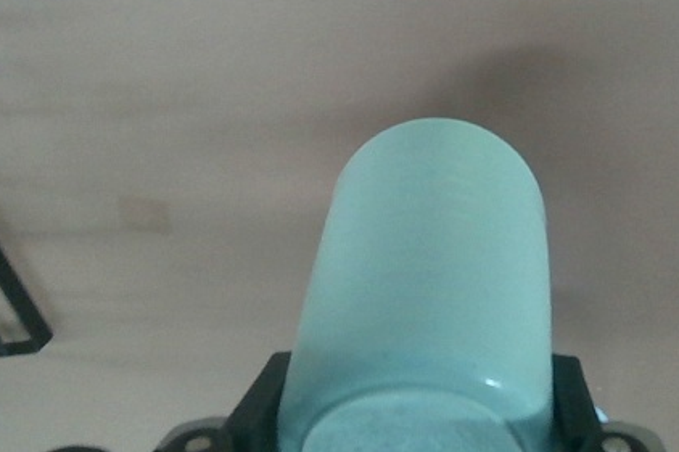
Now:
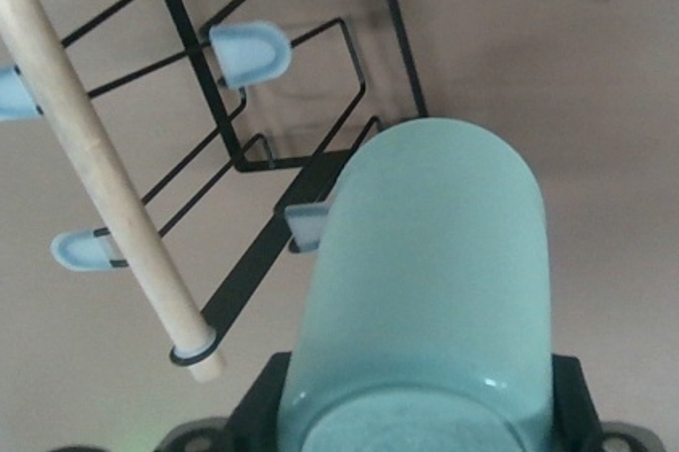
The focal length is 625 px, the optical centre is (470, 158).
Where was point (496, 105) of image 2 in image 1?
[100, 312]
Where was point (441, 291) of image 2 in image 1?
moved
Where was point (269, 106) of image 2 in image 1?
out of view
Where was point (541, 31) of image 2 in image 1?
[121, 256]
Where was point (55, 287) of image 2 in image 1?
out of view
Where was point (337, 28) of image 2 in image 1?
out of view
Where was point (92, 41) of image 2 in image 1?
out of view
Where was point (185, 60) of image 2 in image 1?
out of view
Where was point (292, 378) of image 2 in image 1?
on the gripper
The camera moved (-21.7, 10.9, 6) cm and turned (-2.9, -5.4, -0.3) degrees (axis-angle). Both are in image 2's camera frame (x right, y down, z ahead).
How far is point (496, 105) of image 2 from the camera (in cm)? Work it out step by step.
Match in image 1: (100, 312)
Lens distortion: small
With the camera's turn undone = (100, 312) rotated by (2.9, 5.4, 0.3) degrees = (178, 271)
Disparity in x = 178 - 496 = -318 px
Pixels from centre = 178 - 470 = -292 px
Depth = (focal length * move right - pixels from centre * move ahead) / disparity = (625 * (-21.7) - (-292) * 6) / (-318) = (-13562.5 - (-1752)) / (-318) = -11810.5 / (-318) = 37.1 cm
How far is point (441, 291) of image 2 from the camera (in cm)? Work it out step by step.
Match in image 1: it moved, so can't triangulate
Depth by eye ≈ 13.2 cm
